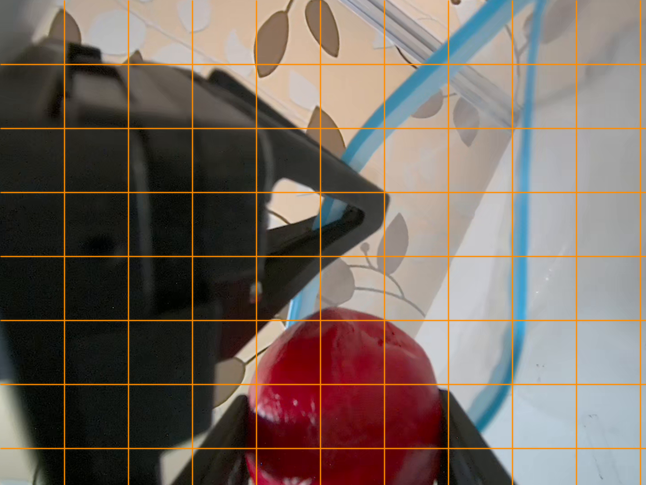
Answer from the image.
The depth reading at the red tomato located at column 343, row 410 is 7.3 cm.
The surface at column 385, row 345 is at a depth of 8.4 cm.
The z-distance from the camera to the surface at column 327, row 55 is 54.4 cm.
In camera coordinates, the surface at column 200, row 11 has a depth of 51.4 cm.
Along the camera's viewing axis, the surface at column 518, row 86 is 52.8 cm out.
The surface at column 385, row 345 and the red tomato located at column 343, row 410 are 2.0 cm apart.
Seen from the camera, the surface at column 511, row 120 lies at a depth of 57.2 cm.
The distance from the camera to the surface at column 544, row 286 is 32.7 cm.
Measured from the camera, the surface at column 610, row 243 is 27.9 cm away.
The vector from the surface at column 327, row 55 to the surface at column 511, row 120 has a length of 37.5 cm.
